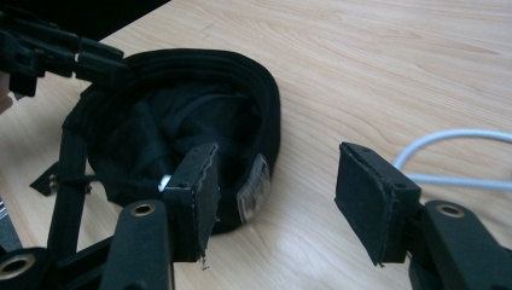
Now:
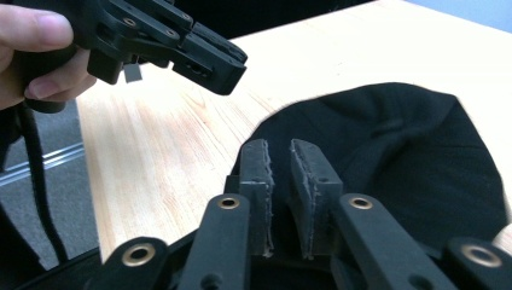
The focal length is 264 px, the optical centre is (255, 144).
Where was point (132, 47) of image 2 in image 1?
moved
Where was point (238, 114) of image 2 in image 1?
hidden
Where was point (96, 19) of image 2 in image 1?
moved
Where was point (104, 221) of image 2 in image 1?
[16, 212]
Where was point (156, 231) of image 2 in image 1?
hidden
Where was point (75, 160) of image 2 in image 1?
hidden
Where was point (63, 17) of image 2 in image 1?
out of view
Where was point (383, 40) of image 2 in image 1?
out of view
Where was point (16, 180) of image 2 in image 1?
out of view
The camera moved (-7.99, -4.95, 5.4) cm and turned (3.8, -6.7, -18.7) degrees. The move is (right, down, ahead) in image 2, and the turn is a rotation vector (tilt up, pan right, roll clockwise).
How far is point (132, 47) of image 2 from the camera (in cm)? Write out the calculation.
Match in image 1: it moved, so can't triangulate
Depth ≈ 13.7 cm
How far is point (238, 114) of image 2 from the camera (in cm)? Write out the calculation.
Match in image 1: hidden, so can't triangulate
Depth ≈ 28.5 cm
